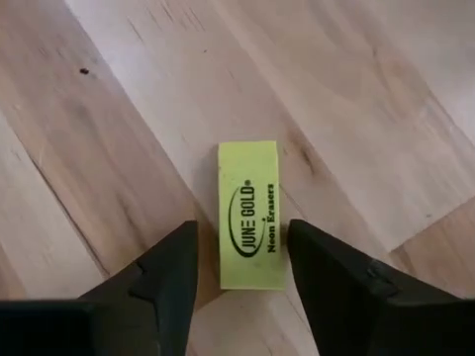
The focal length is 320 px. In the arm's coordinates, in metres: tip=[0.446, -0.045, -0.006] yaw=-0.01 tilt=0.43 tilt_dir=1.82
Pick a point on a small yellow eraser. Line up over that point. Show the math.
Small yellow eraser: at (249, 217)
Spot straight below the gripper: (250, 233)
Offset right in the picture ≈ 0.000 m
Offset up in the picture ≈ 0.006 m
Picture right, in the arm's axes = (cos(yaw), sin(yaw)) = (cos(-0.01), sin(-0.01)) = (1.000, -0.010)
Picture up, in the arm's axes = (-sin(yaw), cos(yaw)) = (0.010, 1.000)
Move = offset right * picture right + offset up * picture up = 0.000 * (1.000, -0.010) + 0.006 * (0.010, 1.000) = (0.000, 0.006) m
Target = tip + move = (0.446, -0.045) + (0.000, 0.006) = (0.446, -0.039) m
Distance to move = sqrt(0.000^2 + 0.006^2) = 0.006 m
Lined up already (within 0.02 m)? 0.006 < 0.02, so yes
